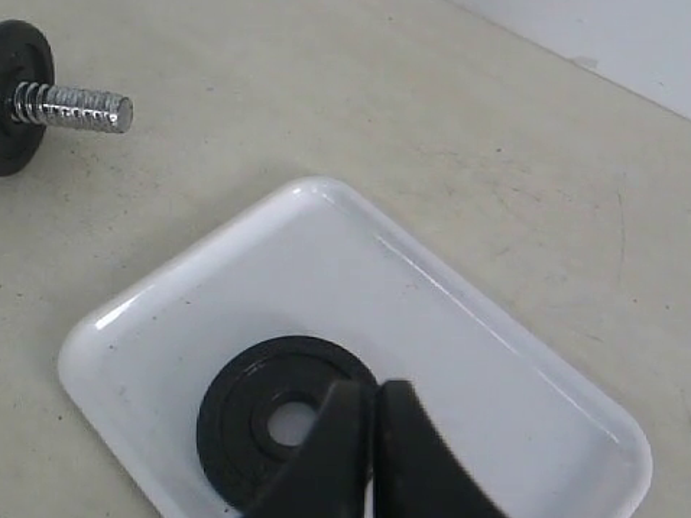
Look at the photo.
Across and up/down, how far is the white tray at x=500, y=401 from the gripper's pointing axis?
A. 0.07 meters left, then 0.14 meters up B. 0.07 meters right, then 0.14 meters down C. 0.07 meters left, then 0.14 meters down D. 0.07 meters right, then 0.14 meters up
B
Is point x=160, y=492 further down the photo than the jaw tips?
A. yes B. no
A
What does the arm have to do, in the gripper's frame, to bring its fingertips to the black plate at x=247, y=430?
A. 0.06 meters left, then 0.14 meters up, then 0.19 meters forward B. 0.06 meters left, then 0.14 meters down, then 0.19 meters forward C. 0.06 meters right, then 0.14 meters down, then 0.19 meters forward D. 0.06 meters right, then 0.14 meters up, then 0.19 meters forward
B
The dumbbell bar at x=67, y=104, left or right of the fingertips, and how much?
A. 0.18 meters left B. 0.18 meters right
A
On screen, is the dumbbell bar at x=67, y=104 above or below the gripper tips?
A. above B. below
A
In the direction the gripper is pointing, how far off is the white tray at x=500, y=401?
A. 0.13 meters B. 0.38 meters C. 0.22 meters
C
